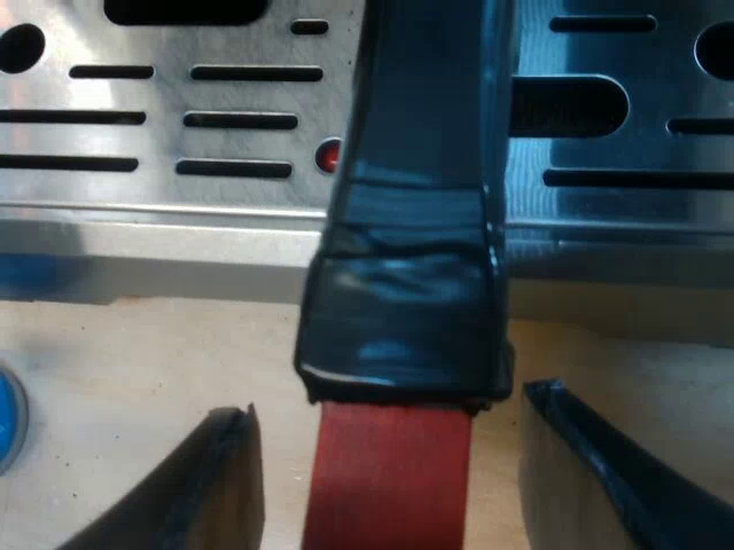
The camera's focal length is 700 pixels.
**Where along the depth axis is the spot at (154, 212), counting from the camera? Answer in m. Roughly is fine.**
0.21 metres

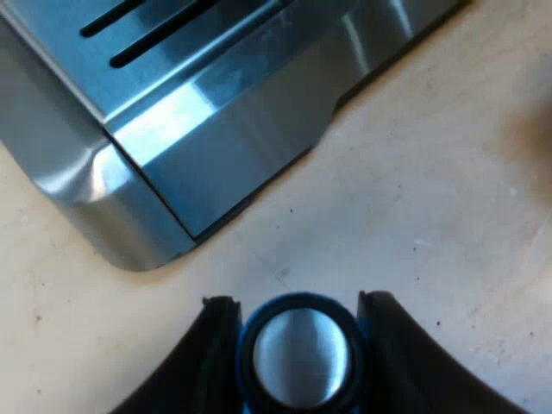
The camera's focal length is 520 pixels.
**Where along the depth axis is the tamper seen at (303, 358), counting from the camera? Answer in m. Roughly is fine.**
0.10 metres

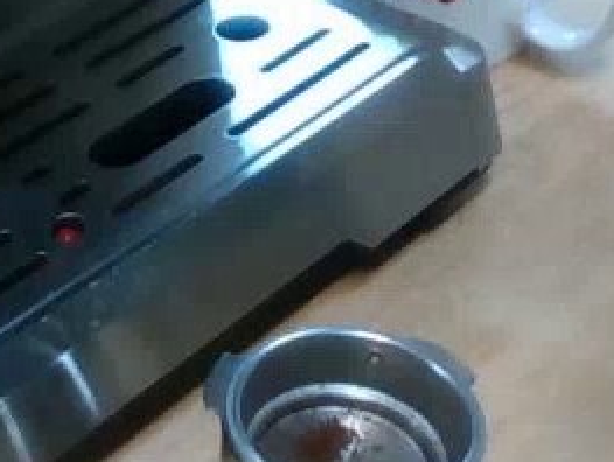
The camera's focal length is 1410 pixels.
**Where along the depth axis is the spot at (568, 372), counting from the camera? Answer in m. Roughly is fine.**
0.43 metres

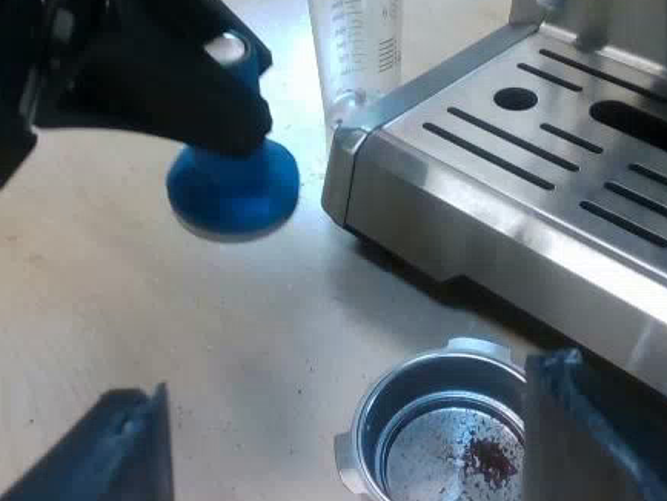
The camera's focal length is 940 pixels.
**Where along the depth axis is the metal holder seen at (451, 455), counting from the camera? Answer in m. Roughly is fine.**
0.29 metres

